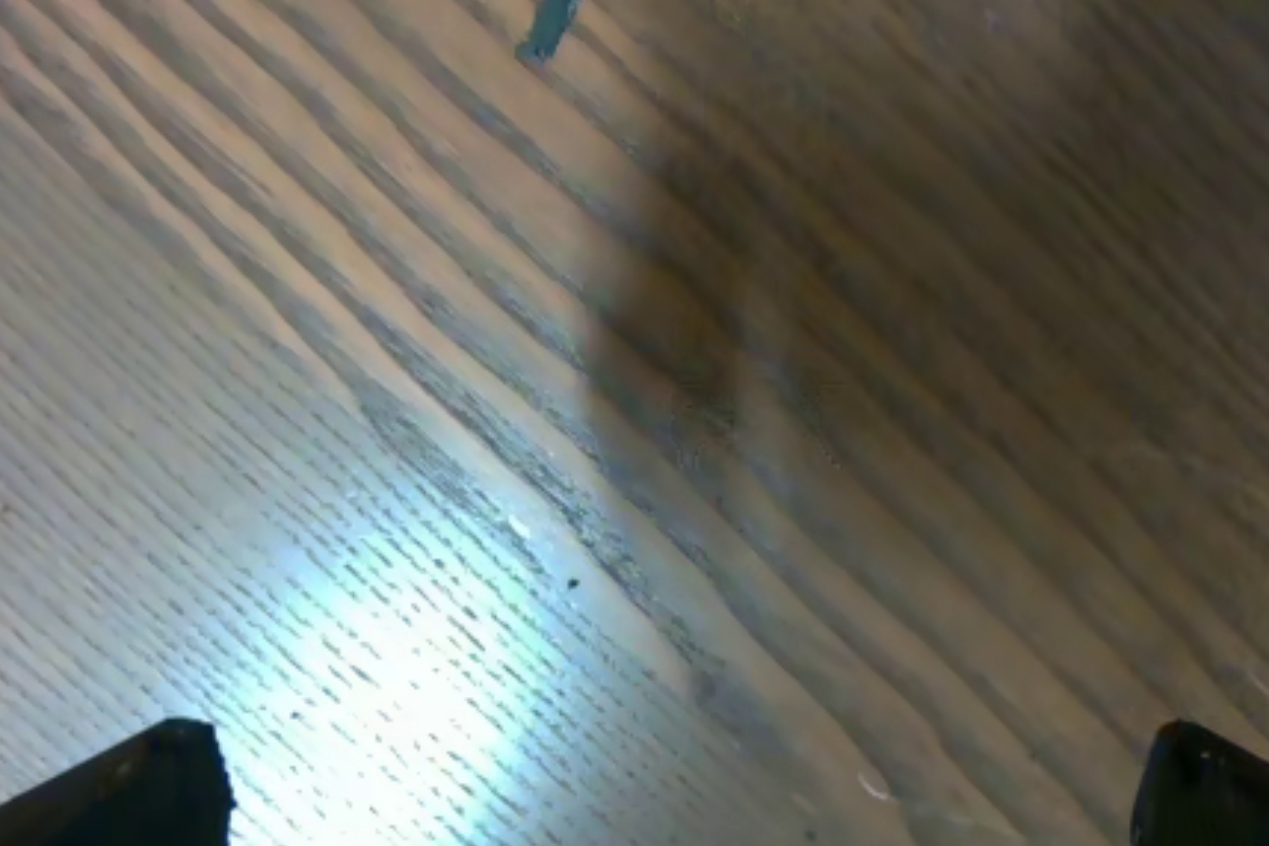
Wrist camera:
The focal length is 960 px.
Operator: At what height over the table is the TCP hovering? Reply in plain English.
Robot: The tool tip's height over the table is 82 millimeters.
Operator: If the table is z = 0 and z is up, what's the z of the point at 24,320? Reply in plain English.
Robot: The point at 24,320 is 0 millimeters above the table.
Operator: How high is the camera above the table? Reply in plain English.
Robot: The lens's height over the table is 171 millimeters.
